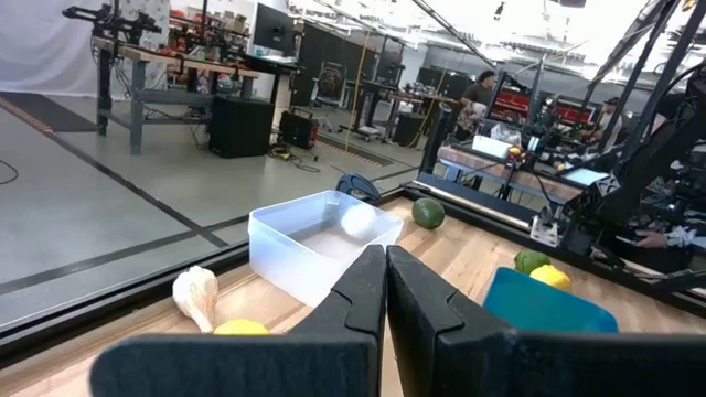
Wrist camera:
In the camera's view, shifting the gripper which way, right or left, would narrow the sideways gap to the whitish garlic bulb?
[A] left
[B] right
A
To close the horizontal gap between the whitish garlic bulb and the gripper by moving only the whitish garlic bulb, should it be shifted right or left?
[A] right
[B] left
A
